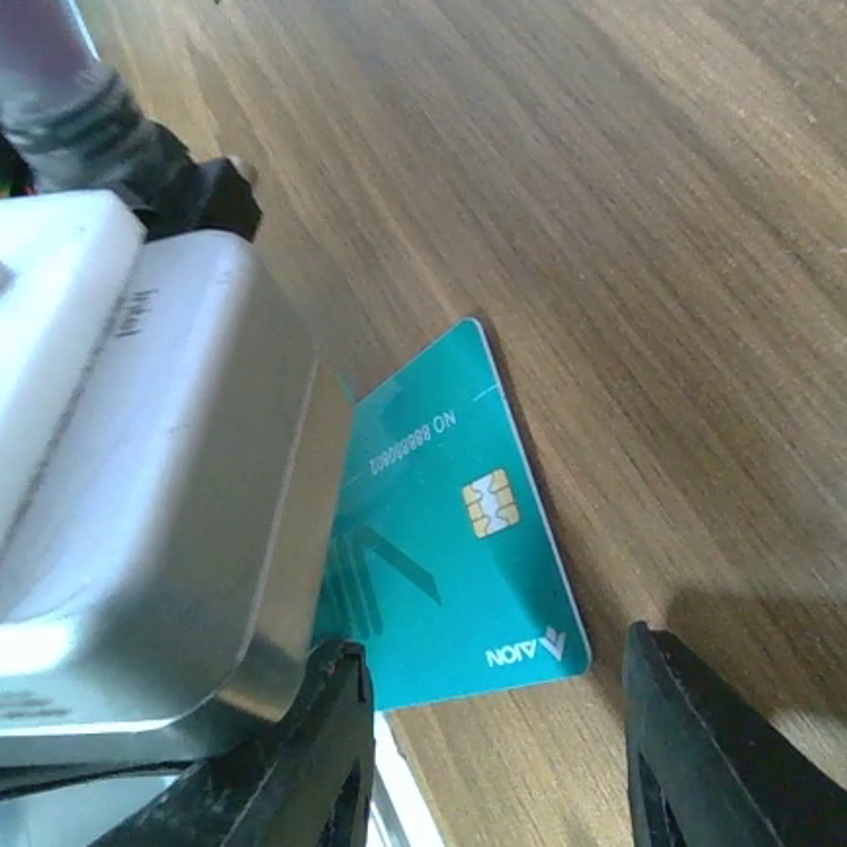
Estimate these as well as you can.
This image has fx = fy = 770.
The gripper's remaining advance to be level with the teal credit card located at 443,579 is 2.9cm.
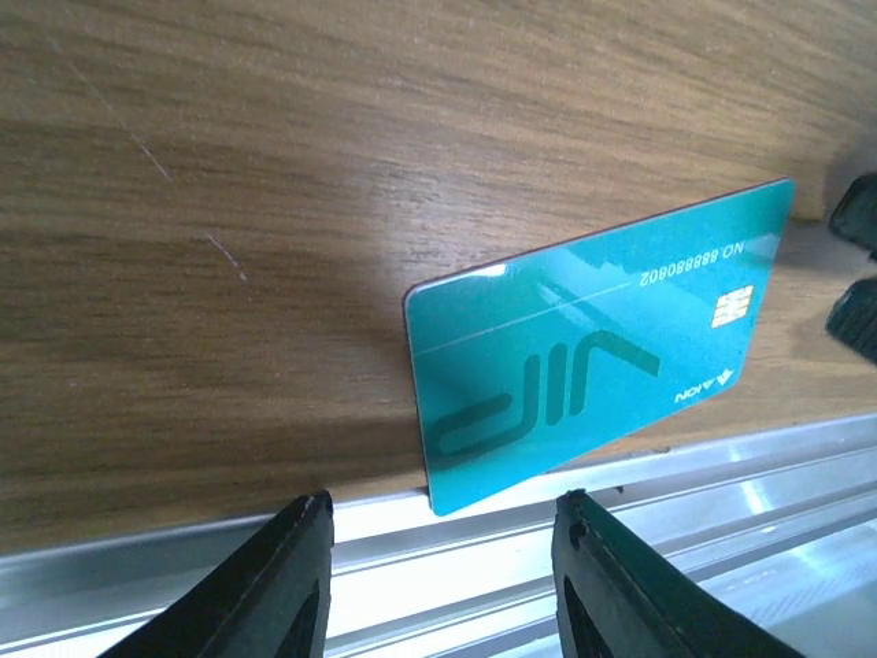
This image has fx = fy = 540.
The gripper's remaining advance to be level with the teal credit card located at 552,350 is 1.9cm.
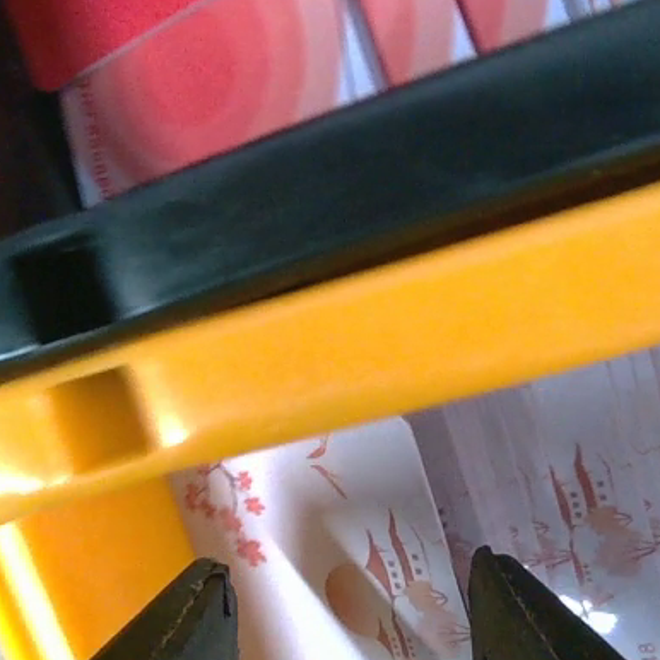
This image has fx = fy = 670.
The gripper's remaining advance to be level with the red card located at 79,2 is 5.6cm.
